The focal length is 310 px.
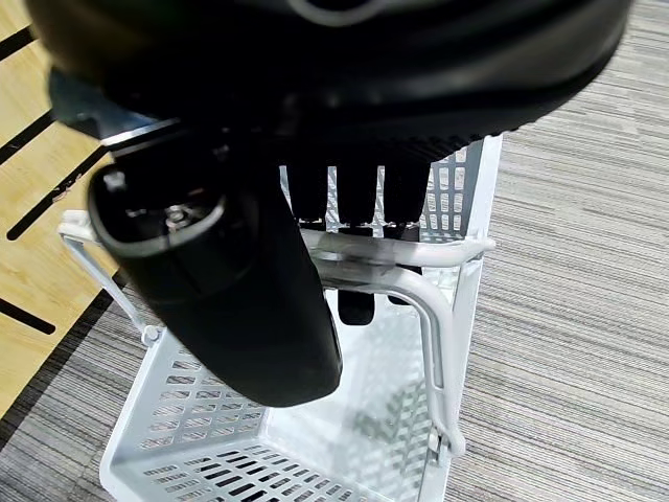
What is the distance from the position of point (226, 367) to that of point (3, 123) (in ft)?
1.87

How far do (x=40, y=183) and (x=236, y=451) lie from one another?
48.7 cm

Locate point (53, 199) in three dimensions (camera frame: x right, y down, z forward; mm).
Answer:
(-443, -99, 496)

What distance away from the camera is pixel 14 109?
1.366ft

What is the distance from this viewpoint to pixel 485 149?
0.934ft

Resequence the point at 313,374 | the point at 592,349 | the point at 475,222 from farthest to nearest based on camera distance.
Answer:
1. the point at 592,349
2. the point at 475,222
3. the point at 313,374

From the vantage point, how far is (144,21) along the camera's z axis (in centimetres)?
4.2

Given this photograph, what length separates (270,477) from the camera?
1.029ft

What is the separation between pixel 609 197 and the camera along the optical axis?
2.671ft

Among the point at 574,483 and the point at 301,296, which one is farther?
the point at 574,483

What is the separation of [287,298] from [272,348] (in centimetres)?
1.5

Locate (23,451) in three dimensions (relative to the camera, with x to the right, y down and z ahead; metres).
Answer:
(-0.549, 0.336, 0.543)

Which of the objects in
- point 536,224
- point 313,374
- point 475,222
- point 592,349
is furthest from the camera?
point 536,224

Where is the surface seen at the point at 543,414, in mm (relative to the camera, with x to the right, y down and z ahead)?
(361, 263, 537)

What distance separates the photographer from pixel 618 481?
1.563 ft

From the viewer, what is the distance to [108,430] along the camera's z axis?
561 mm

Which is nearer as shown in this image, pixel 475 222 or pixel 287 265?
pixel 287 265

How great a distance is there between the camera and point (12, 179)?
43.5 cm

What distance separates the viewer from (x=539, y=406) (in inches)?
21.43

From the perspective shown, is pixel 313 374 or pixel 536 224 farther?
pixel 536 224

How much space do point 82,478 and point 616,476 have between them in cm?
86.7

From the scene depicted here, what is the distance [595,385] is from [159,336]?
0.70m

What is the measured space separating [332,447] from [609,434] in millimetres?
486
